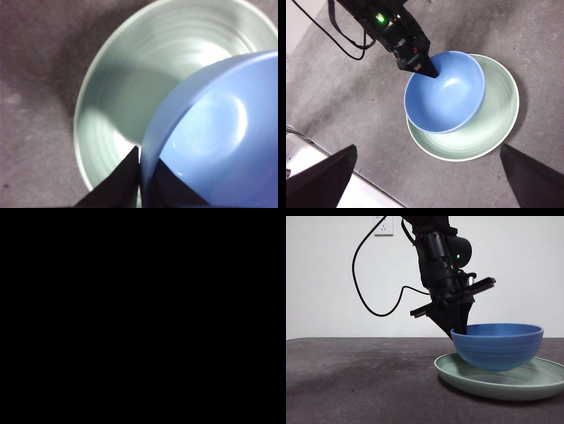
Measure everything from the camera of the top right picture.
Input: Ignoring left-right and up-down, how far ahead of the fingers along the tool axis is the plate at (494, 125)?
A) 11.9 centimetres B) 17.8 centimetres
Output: B
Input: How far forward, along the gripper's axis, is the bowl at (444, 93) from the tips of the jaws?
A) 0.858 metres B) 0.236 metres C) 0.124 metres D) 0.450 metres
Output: B
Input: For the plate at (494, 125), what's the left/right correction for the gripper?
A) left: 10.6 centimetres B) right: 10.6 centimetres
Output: B
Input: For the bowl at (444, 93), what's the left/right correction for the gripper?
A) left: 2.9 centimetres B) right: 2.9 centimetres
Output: B
